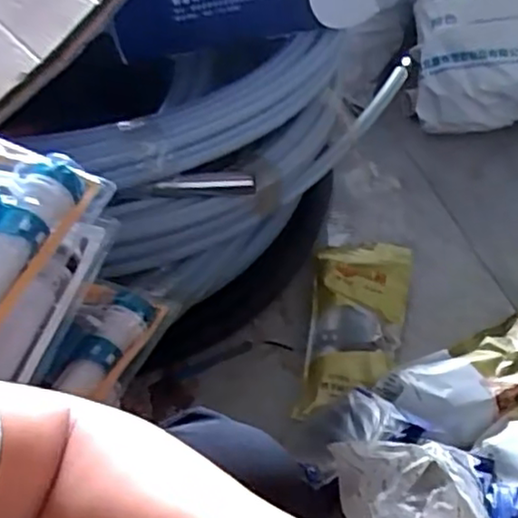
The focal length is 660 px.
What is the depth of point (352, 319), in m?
0.984
